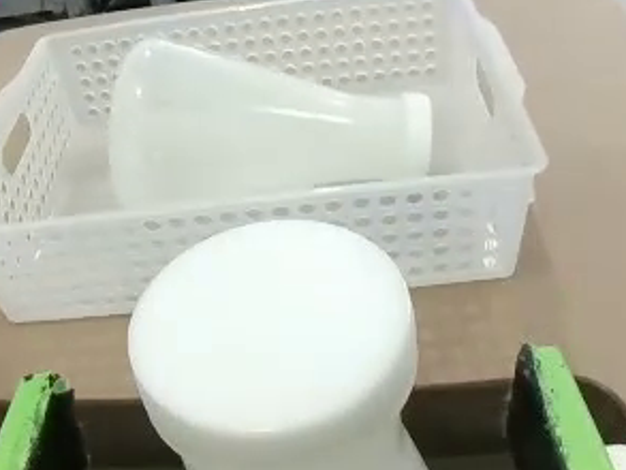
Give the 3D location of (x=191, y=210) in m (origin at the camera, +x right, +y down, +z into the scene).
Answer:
(-0.053, -0.011, 0.336)

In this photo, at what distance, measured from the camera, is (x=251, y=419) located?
119 mm

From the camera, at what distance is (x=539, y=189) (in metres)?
0.43

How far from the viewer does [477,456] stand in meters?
0.30

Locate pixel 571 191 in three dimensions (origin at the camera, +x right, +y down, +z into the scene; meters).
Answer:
(0.149, -0.024, 0.429)

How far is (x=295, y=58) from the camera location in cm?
49.9

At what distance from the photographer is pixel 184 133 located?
0.39 m

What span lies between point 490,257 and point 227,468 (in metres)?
0.27

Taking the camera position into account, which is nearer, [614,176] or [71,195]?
[614,176]

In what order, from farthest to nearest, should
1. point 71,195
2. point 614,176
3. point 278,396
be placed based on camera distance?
point 71,195 → point 614,176 → point 278,396

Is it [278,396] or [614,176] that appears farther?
[614,176]

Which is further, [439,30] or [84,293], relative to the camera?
[439,30]

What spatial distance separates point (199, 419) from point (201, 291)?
0.098 ft

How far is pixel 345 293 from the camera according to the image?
0.14 metres

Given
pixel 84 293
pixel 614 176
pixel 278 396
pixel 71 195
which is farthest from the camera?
pixel 71 195

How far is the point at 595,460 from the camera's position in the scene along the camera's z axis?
0.10 m

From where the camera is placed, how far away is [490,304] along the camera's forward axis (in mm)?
371

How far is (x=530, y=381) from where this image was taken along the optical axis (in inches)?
4.93

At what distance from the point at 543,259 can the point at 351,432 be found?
0.29 meters

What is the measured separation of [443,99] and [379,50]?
0.06 m

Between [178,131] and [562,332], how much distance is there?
0.22m

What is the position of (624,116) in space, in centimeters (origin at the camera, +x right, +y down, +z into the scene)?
(20.6, -7.6, 47.8)

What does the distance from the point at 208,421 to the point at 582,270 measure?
0.30 metres
